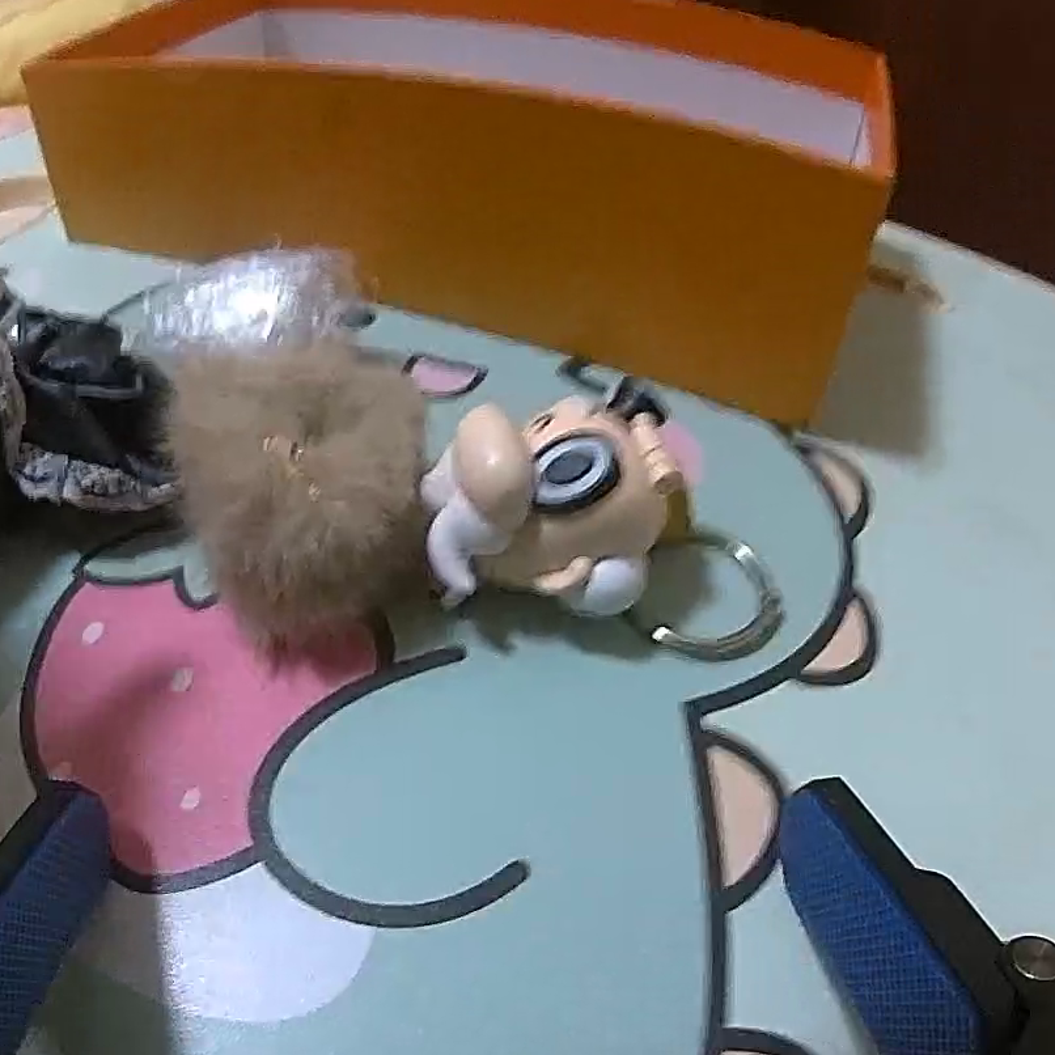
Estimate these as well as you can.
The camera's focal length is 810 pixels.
- true width of the tan furry plush toy at (296,453) (centimetres): 3.8
- 3D dist the tan furry plush toy at (296,453) to the orange box at (652,187) (centimetres): 9.0
- camera depth of the tan furry plush toy at (296,453) (centimetres): 12.2
